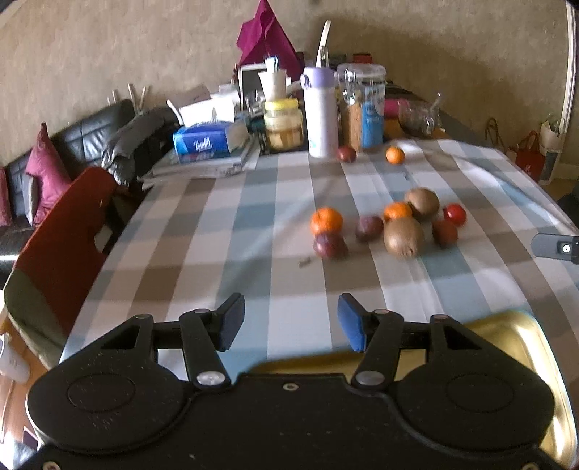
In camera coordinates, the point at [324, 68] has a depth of 17.5 in.
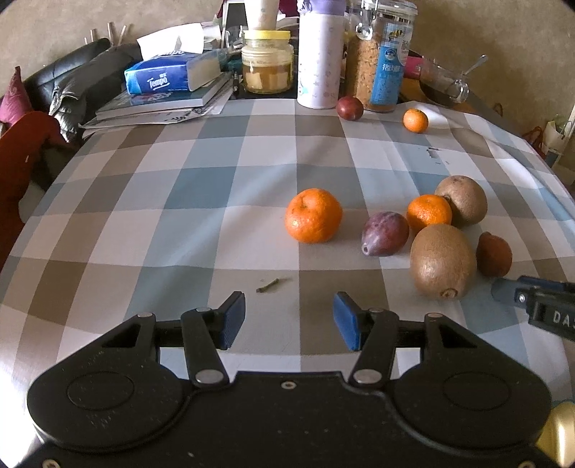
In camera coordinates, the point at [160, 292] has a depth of 7.2 in.
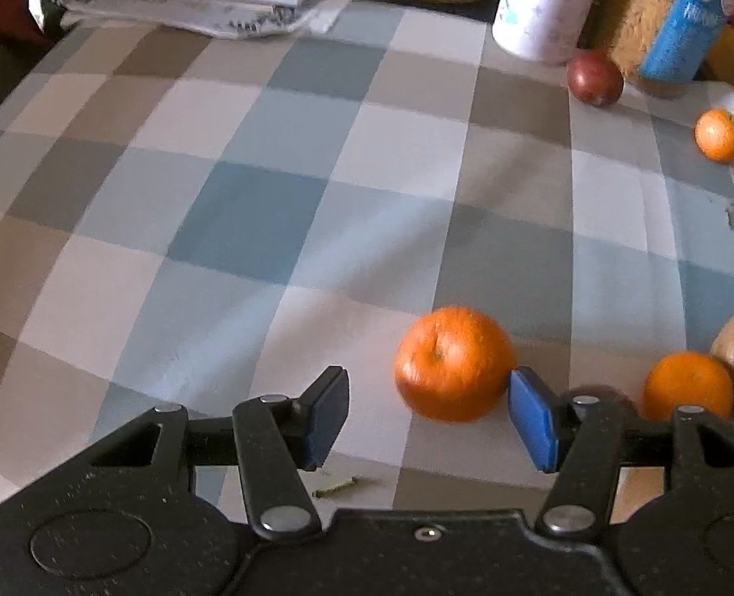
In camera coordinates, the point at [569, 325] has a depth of 8.0 in.
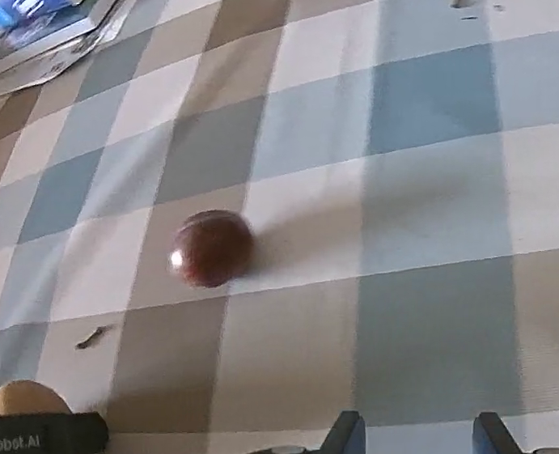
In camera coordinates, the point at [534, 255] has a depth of 8.5 in.
